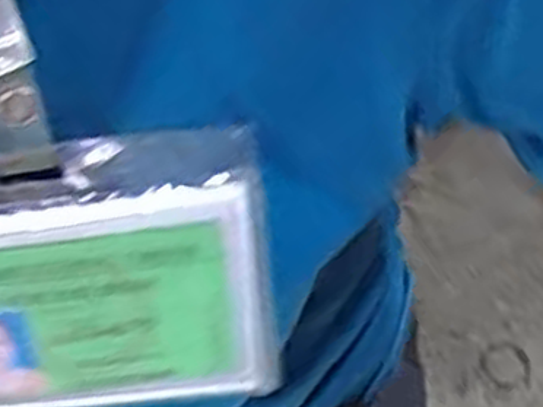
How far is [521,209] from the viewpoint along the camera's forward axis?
4.980 ft

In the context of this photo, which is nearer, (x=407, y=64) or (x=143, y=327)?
(x=407, y=64)

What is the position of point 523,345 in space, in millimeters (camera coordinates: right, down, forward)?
(355, 201, 1437)

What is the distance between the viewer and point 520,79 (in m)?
0.218

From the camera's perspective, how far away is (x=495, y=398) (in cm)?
140.9

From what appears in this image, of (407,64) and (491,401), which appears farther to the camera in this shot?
(491,401)

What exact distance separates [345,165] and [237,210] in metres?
0.031

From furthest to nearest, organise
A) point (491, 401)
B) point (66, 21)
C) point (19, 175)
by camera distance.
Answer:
point (491, 401)
point (19, 175)
point (66, 21)

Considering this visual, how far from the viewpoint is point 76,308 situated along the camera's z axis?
0.237 metres

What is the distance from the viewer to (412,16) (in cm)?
19.8

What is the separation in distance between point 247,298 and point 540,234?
52.02 inches

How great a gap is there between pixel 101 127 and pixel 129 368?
0.071 meters

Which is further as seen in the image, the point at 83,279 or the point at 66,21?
the point at 83,279

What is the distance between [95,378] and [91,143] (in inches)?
2.78

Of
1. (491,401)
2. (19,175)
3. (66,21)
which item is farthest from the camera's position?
(491,401)

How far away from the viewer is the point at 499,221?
150.6cm

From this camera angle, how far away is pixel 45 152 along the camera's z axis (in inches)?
8.23

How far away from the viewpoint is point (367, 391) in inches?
19.04

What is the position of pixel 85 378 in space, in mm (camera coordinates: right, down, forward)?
(-47, 45, 250)

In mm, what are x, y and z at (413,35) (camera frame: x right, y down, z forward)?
(28, -34, 202)

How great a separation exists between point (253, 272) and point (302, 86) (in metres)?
0.050

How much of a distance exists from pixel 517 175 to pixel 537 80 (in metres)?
1.386

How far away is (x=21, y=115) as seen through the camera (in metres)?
0.200
